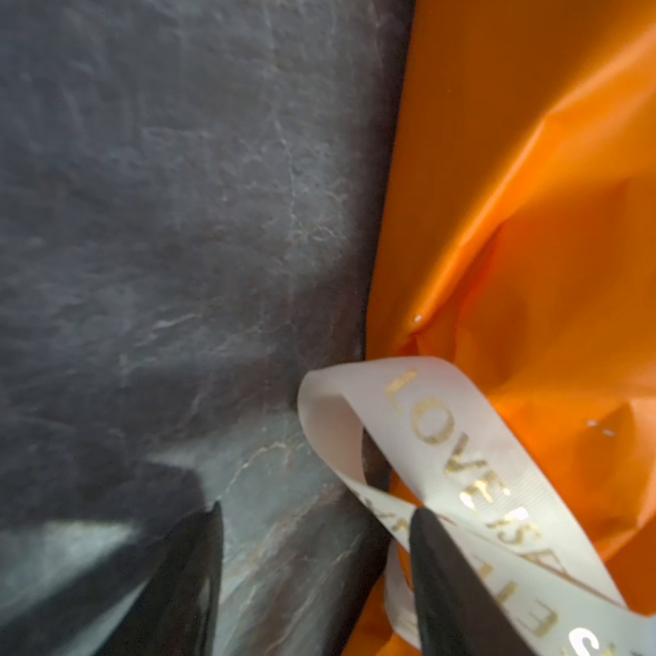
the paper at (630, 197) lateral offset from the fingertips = right 62 mm
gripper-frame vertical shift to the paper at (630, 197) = up 70 mm
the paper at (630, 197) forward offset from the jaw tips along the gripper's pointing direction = 15 mm
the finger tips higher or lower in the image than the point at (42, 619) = higher
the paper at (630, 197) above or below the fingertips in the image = above
